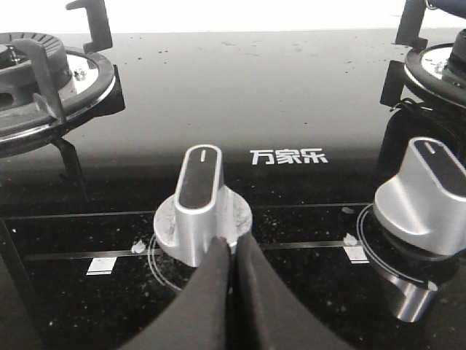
<question>Moving forward 0.009 m along where it's aimed, does the hand stay short of the silver knob at (x=200, y=200)? Return a boolean.</question>
<answer>True</answer>
<question>In which lateral direction, left or right, does the silver knob at (x=200, y=200) sit relative to the gripper?</question>
<answer>Left.</answer>
<question>From the gripper's perspective, how far above or below its aim is the silver knob at (x=200, y=200)?</question>
<answer>0.012 m up.</answer>
